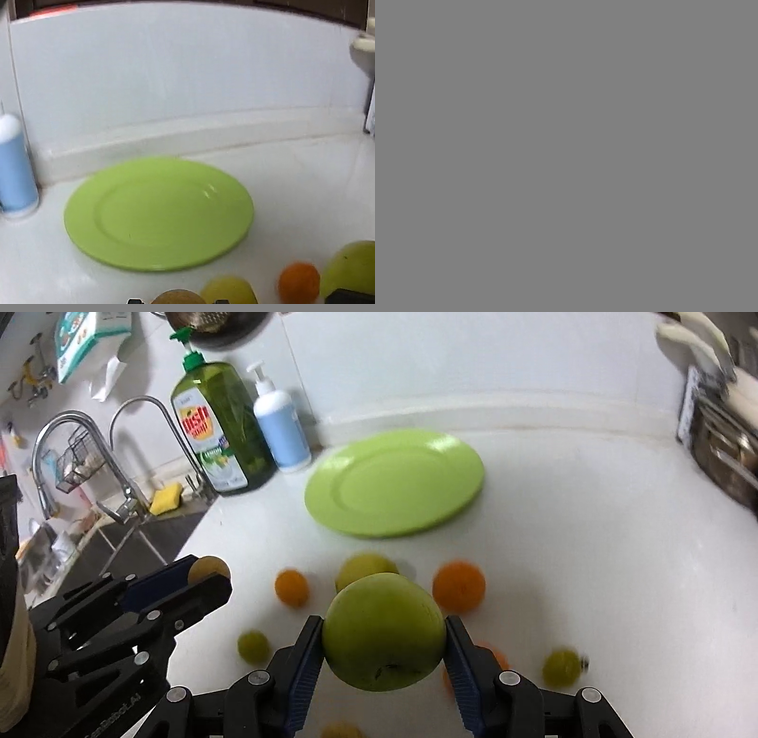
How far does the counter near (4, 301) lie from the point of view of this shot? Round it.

about 24 centimetres

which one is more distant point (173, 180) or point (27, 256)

point (173, 180)

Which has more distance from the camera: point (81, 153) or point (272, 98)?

point (272, 98)

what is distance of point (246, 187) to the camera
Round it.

about 44 centimetres

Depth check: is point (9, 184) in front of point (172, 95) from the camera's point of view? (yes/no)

yes

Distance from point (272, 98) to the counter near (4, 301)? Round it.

about 53 centimetres

